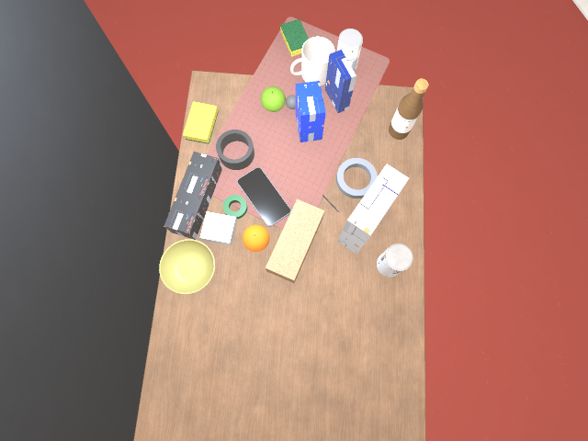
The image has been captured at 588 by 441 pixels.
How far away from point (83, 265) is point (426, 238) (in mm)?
1358

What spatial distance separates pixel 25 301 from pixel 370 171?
86.1 cm

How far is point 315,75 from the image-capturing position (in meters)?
1.188

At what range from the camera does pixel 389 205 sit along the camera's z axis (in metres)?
0.916

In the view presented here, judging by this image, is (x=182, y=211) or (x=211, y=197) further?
(x=211, y=197)

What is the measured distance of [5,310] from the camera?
837 millimetres

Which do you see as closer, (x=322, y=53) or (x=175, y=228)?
(x=175, y=228)

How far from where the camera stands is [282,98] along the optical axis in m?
1.168

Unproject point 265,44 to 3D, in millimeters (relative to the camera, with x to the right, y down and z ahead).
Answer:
(-144, -882, 2117)

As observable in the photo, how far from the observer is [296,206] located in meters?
1.079

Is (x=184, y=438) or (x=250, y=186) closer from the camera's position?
(x=184, y=438)

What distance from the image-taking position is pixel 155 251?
1.660 metres

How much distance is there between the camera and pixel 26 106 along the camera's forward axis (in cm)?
85.5

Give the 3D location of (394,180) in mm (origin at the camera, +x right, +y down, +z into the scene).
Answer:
(224, -89, 931)

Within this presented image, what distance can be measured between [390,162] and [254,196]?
0.395m

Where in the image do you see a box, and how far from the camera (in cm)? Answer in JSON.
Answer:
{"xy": [340, 81], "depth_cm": 108.4}

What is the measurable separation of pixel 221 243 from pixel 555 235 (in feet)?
5.132

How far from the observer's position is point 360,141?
1.194 meters
